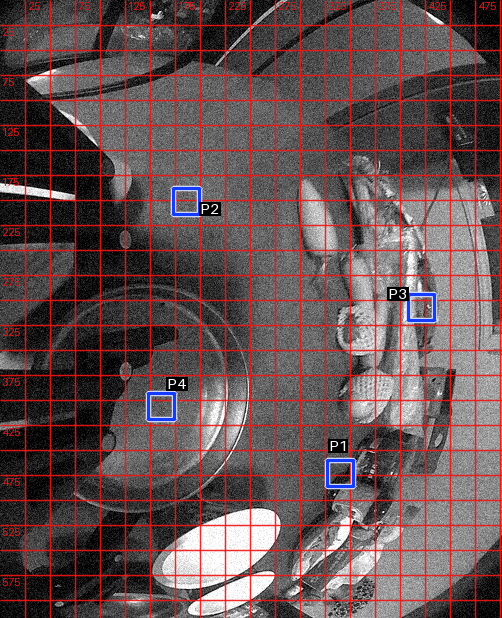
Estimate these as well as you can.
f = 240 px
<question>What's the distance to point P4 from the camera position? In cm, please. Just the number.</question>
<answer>13.6</answer>
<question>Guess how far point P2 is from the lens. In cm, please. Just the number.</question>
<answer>16.0</answer>
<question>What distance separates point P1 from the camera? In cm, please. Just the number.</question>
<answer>27.2</answer>
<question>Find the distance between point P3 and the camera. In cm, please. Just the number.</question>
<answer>26.6</answer>
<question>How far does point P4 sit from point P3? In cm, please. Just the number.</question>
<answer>35.3</answer>
